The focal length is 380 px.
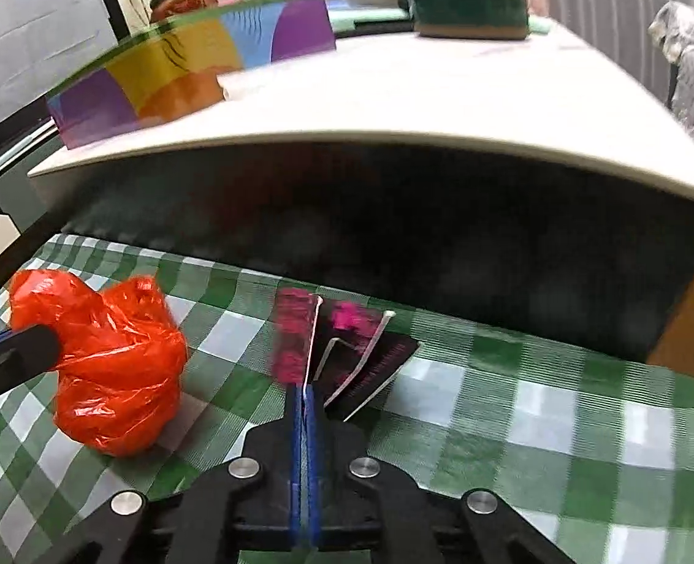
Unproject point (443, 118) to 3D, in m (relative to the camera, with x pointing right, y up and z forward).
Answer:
(0.040, 0.066, 0.139)

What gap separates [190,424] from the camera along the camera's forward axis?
0.550ft

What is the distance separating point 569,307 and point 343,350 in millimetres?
106

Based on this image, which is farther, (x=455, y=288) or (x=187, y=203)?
(x=187, y=203)

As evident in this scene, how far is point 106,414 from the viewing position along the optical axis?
0.392 ft

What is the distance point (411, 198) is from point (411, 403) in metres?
0.089

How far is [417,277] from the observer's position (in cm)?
18.1

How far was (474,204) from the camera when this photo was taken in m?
0.141

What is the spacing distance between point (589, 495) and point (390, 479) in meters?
0.106

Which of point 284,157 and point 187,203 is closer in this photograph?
point 284,157

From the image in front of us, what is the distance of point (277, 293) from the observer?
223mm

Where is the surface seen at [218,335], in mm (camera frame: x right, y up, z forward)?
(-75, -31, 211)

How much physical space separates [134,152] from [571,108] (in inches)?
10.05

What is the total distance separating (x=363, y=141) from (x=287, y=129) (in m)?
0.038

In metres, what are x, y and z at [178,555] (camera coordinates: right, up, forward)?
(-0.028, -0.047, 0.047)

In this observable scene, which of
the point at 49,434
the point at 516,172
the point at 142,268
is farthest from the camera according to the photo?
the point at 142,268

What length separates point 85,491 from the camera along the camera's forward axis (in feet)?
0.455

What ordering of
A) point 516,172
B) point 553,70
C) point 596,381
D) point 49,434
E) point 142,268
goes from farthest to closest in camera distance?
point 142,268
point 553,70
point 49,434
point 596,381
point 516,172

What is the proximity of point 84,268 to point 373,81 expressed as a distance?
31.1cm

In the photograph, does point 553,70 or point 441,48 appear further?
point 441,48

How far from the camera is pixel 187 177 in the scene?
0.204m

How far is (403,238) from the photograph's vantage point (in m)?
0.169

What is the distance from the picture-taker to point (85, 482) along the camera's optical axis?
14.3 cm
